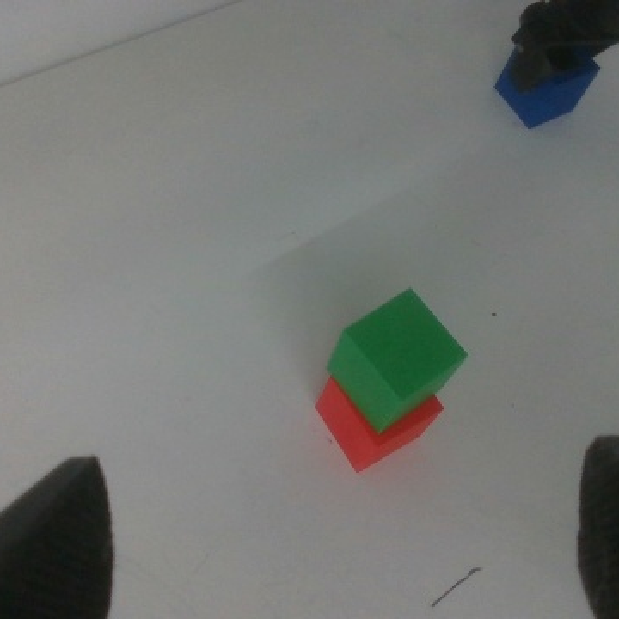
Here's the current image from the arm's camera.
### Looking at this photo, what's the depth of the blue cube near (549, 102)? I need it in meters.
0.634 m

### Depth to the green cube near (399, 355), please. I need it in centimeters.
39.2 cm

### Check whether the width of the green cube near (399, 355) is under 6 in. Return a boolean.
True

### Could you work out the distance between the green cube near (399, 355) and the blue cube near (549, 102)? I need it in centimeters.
34.0 cm

